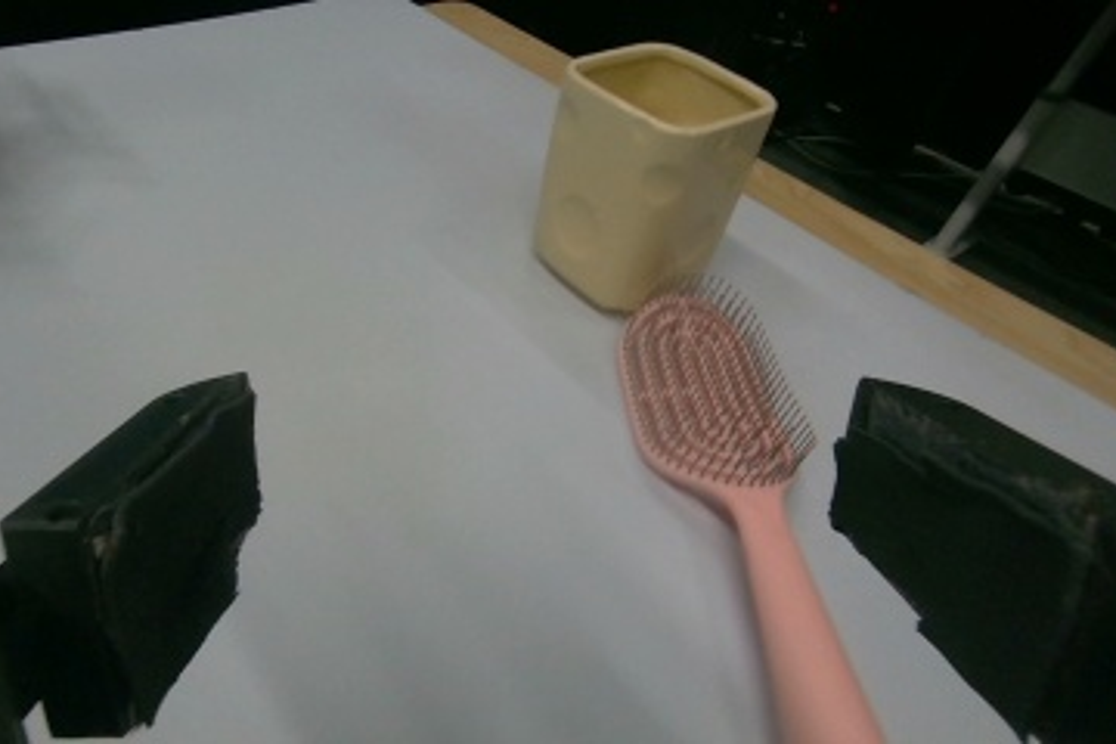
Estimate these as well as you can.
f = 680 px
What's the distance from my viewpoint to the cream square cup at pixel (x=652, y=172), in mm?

295 millimetres, roughly.

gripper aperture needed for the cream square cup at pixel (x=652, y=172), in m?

Just about 0.096 metres.

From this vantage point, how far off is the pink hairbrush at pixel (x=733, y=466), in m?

The pink hairbrush at pixel (x=733, y=466) sits about 0.278 metres away.

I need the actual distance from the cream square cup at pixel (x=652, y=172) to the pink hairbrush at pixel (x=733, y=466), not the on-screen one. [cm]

Close to 13.1 centimetres.

